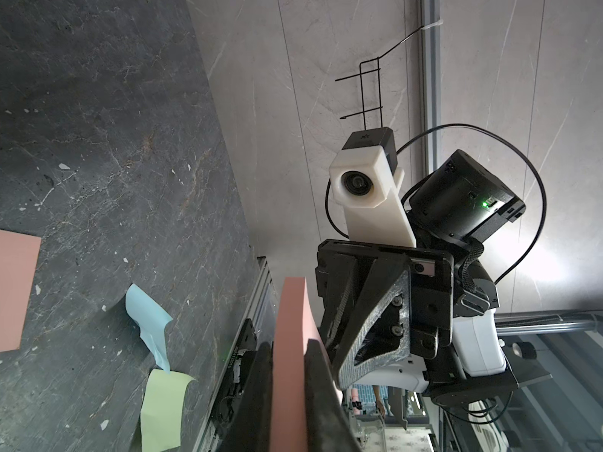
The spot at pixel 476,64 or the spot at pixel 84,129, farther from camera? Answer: the spot at pixel 476,64
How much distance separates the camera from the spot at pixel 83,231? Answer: approx. 22.9 cm
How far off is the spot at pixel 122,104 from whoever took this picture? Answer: approx. 29.1 cm
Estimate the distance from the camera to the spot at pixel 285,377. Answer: approx. 7.3 cm
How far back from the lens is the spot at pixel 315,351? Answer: approx. 8.0 cm
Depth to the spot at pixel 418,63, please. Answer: approx. 54.7 cm
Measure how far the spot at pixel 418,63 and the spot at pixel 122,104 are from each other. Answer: approx. 56.6 cm
